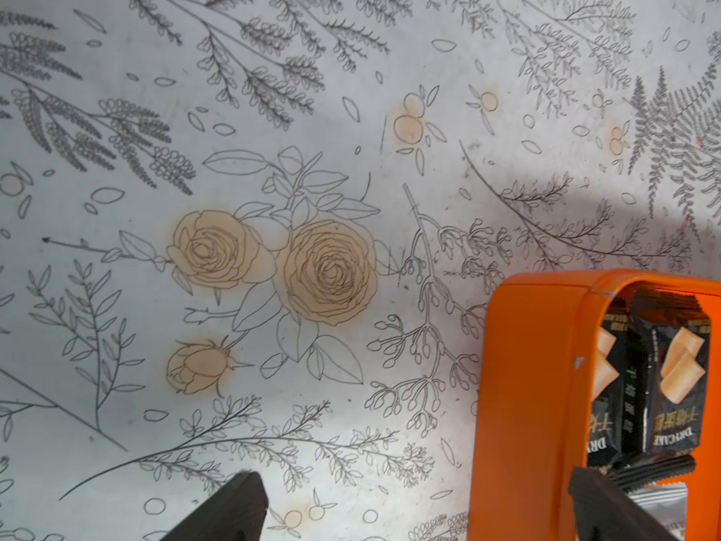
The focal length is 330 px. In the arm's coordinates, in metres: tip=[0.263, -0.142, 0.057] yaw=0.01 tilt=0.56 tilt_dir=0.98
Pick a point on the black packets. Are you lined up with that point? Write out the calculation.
Black packets: at (675, 378)
Going straight down, the gripper lands at: (370, 420)
Offset right in the picture ~ 0.132 m
Offset up in the picture ~ 0.014 m
Picture right, in the arm's axes = (cos(yaw), sin(yaw)) = (cos(0.01), sin(0.01)) = (1.000, 0.010)
Picture up, in the arm's axes = (-sin(yaw), cos(yaw)) = (-0.010, 1.000)
Move = offset right * picture right + offset up * picture up = 0.132 * (1.000, 0.010) + 0.014 * (-0.010, 1.000) = (0.132, 0.015) m
Goal = tip + move = (0.263, -0.142) + (0.132, 0.015) = (0.395, -0.127) m
Length of the move = sqrt(0.132**2 + 0.015**2) = 0.133 m
Lined up (within 0.02 m)? 0.133 >= 0.02, so no
